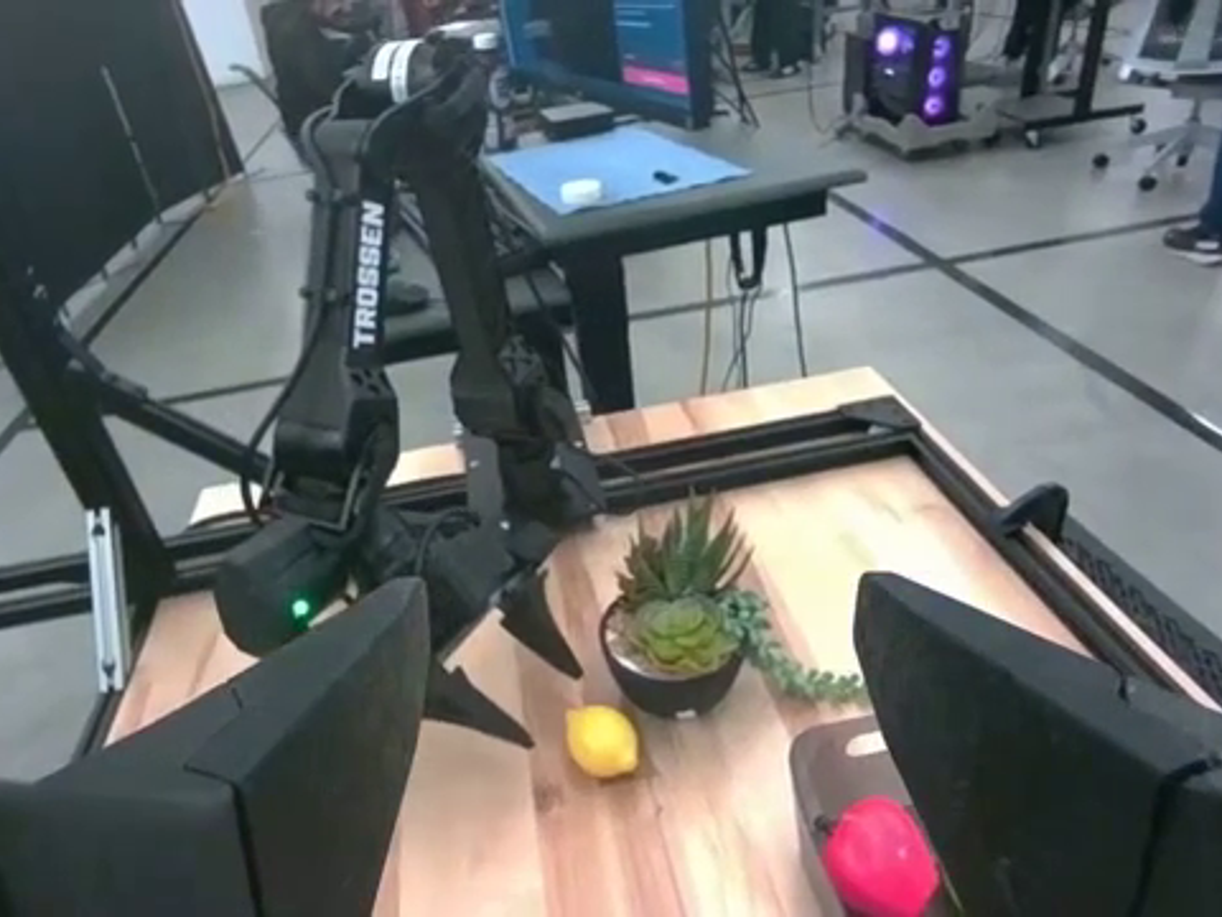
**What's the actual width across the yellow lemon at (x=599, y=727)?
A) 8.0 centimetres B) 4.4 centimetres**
B) 4.4 centimetres

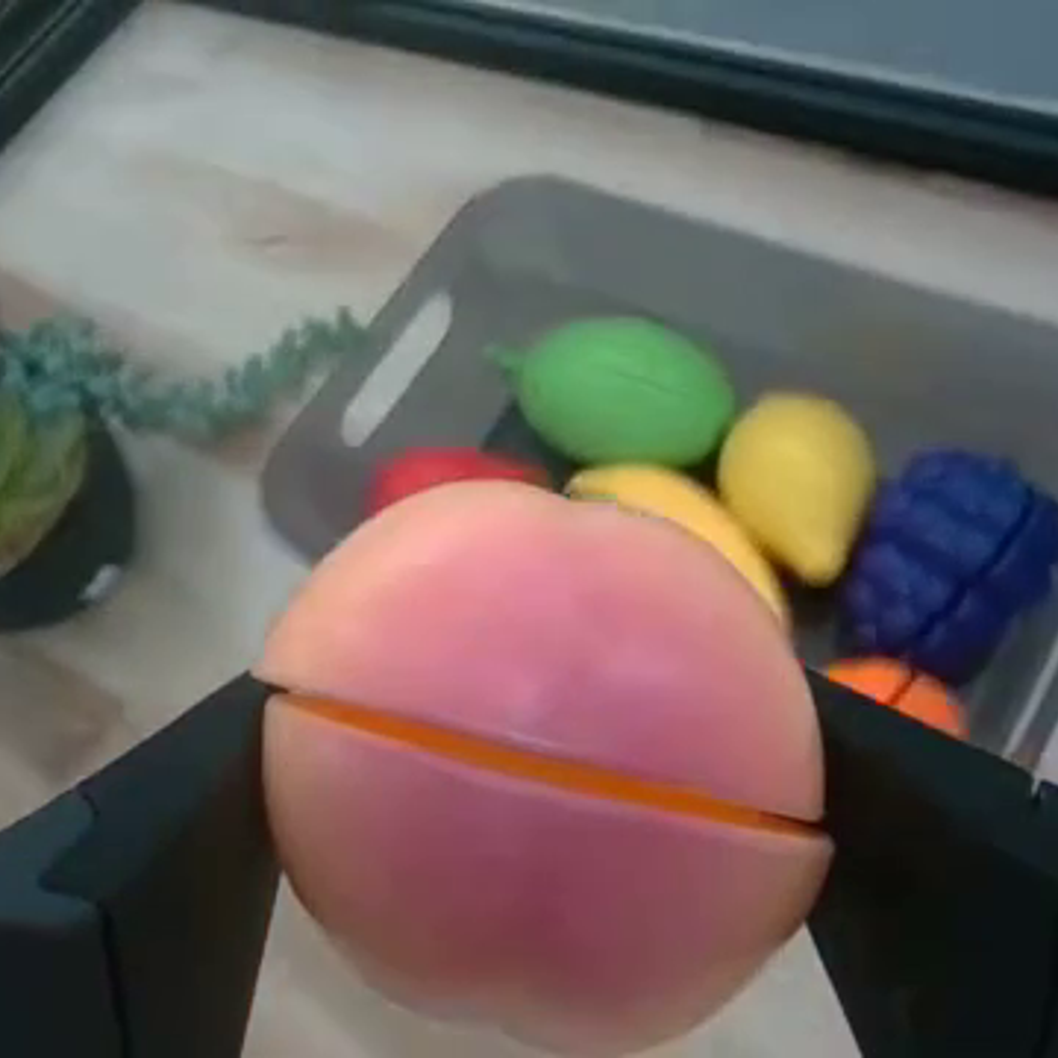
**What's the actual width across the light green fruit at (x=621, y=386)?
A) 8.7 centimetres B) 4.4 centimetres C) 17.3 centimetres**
B) 4.4 centimetres

